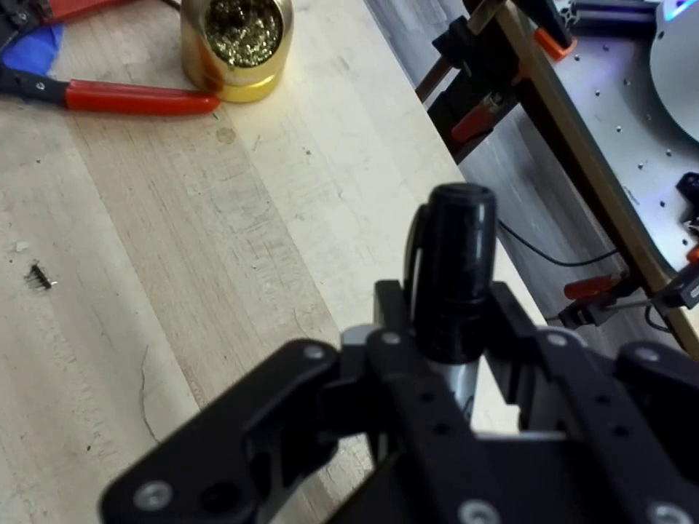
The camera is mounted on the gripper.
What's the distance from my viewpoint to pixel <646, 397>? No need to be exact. Around 12 cm.
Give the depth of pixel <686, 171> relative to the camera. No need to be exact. Around 51 cm.
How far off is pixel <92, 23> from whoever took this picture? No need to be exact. Around 34 cm.
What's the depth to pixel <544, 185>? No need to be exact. Around 160 cm.
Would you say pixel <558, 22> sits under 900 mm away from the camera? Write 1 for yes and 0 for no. 1
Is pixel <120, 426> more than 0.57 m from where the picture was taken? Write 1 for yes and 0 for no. 0
